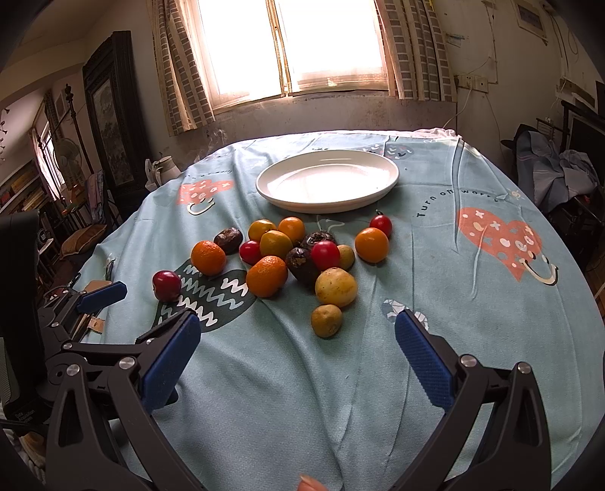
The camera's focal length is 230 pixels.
> Tell me if the surface at (431, 229) is nearer to the camera than 8.3 in. Reply YES or NO.
NO
> depth of the surface at (412, 202)
Measure in inches. A rough figure will do. Number only.
13
> Tell me how far it is between the surface at (470, 100) and the surface at (272, 102). Measure in inches. A rough figure will do. Number only.
43
> Figure out whether the surface at (442, 209) or the surface at (470, 100) is nearer the camera.
surface at (442, 209)
> How far from the camera would you say the surface at (199, 265) is? Measure in inches. A rough figure will do. Number only.
10
> Has the surface at (121, 226) got more than 30 in of space between it and the camera? Reply YES or NO.
NO
